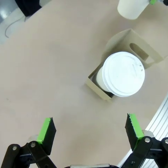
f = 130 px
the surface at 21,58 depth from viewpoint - 41 centimetres
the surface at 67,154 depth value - 37 centimetres
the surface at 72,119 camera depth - 39 centimetres
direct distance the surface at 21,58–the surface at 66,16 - 23 centimetres
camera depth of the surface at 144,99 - 41 centimetres
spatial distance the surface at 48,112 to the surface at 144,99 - 33 centimetres
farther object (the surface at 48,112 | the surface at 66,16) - The surface at 66,16
